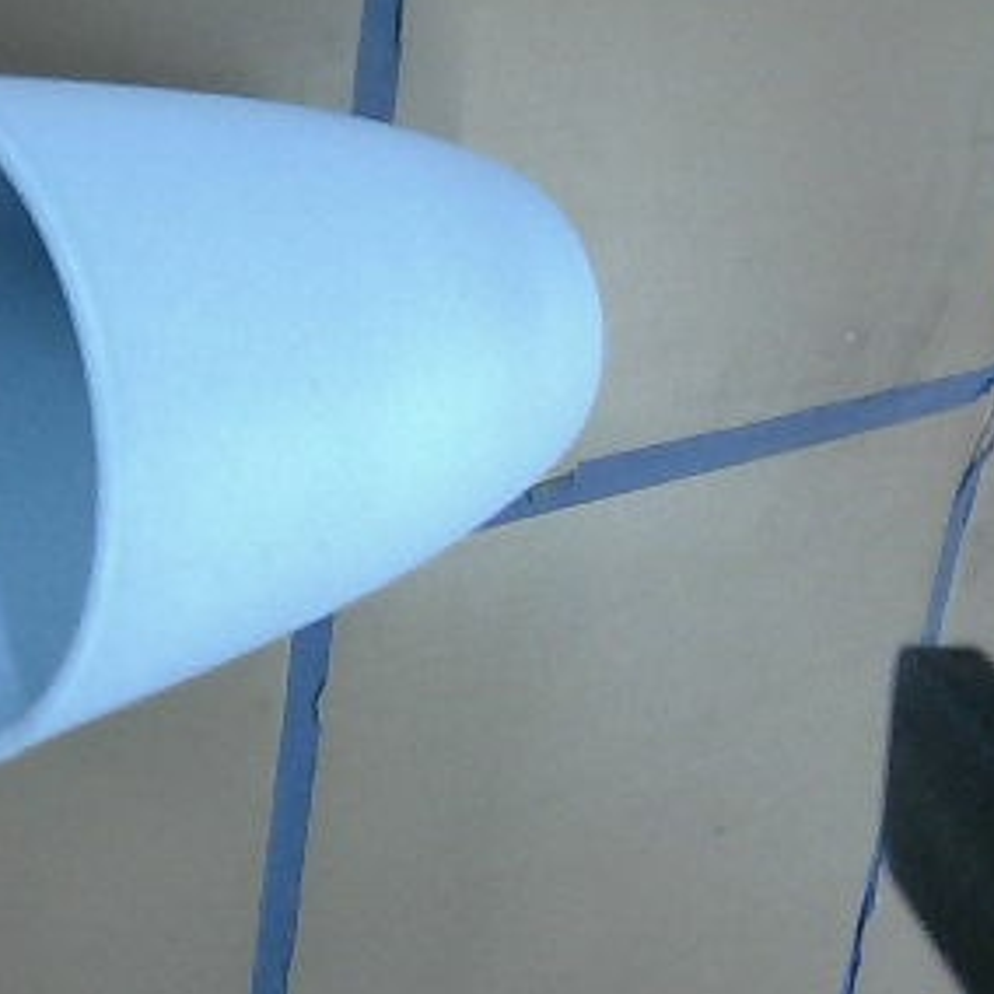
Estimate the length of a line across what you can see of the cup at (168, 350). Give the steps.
Actual span ≈ 7.3 cm
Edges: (148, 695), (184, 91)
Apparent span = √((184 - 148)² + (695 - 91)²) = 605 px
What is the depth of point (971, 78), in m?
0.403
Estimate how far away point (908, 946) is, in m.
0.520
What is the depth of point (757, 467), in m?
0.389
